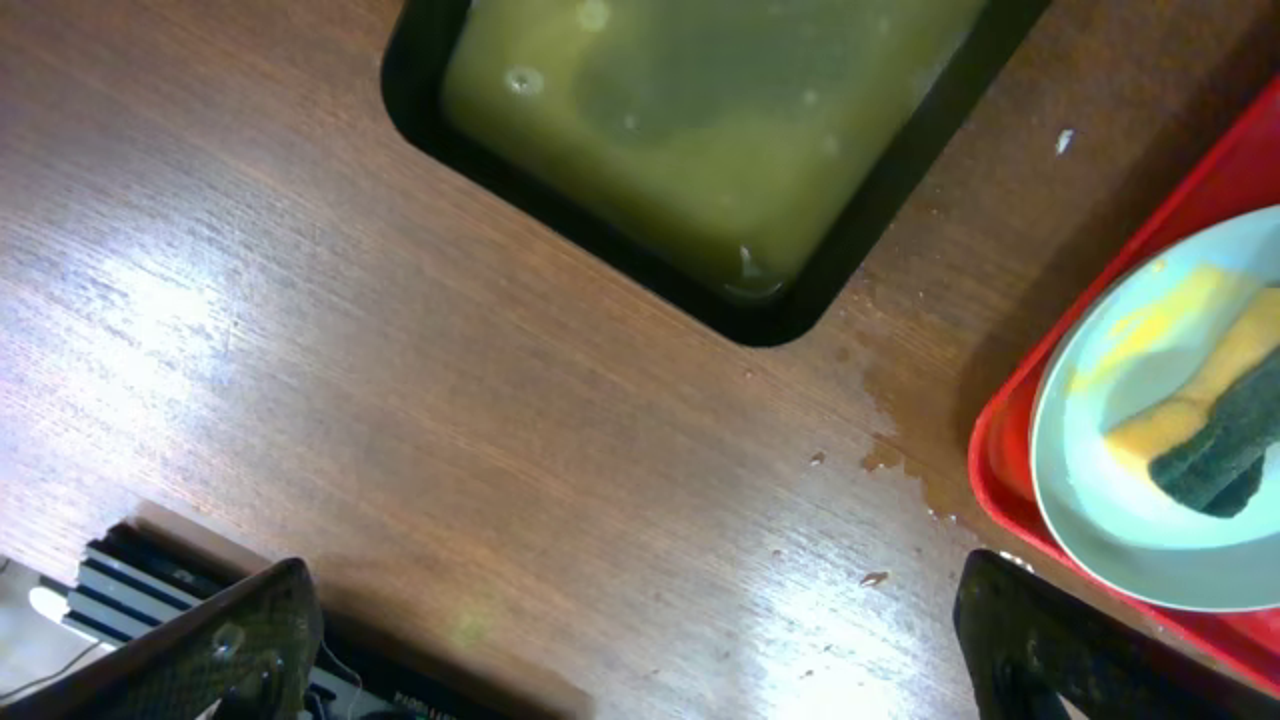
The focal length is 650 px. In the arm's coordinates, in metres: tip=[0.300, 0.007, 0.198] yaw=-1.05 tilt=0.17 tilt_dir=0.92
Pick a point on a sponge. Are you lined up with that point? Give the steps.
Sponge: pixel (1193, 443)
Going straight down, the gripper lands at: (669, 312)
Gap right in the picture ≈ 0.232 m
Gap up in the picture ≈ -0.056 m
Picture right, in the arm's axes = (cos(yaw), sin(yaw)) = (cos(-1.05), sin(-1.05)) = (0.498, -0.867)
Picture up, in the arm's axes = (-sin(yaw), cos(yaw)) = (0.867, 0.498)
Move = gap right · picture right + gap up · picture up = 0.232 · (0.498, -0.867) + (-0.056) · (0.867, 0.498) = (0.067, -0.229) m
Goal = tip + move = (0.300, 0.007) + (0.067, -0.229) = (0.367, -0.222) m
Length of the move = √(0.067² + (-0.229)²) = 0.239 m
Lined up (within 0.02 m)? 0.239 ≥ 0.02, so no
